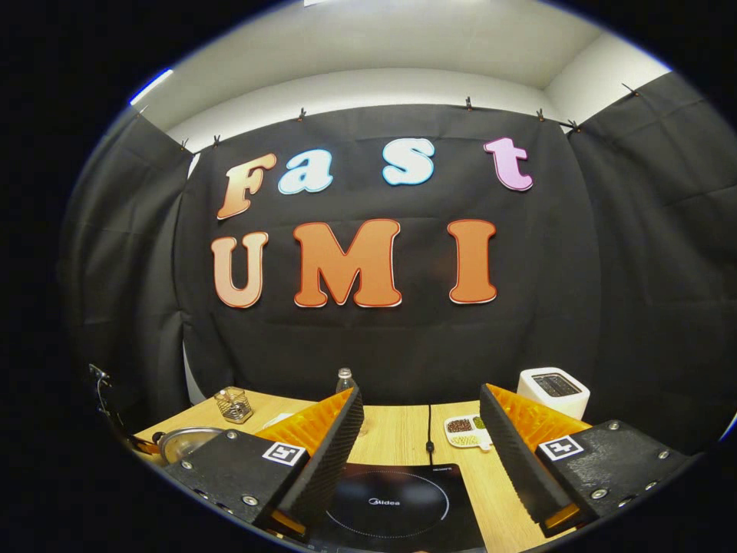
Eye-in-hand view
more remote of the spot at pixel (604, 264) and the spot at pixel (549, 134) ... The spot at pixel (549, 134).
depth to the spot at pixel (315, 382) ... 31.7in.
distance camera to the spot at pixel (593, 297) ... 24.7in.
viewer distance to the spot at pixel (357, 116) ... 32.7in.
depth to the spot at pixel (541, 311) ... 26.3in.
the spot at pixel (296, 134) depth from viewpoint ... 34.3in.
